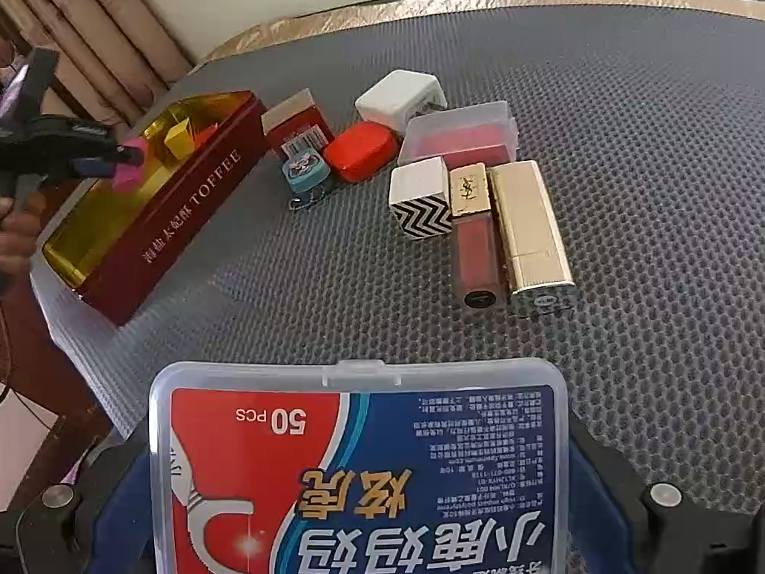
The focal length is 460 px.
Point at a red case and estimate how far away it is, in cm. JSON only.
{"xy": [359, 150], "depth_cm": 31.4}
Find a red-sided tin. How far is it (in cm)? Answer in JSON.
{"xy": [185, 216], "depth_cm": 36.3}
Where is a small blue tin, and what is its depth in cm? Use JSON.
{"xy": [305, 175], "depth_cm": 31.9}
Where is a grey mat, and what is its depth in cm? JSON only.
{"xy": [734, 216], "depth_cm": 17.3}
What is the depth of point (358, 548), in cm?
8.1
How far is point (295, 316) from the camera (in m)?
0.273
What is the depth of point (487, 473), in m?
0.086
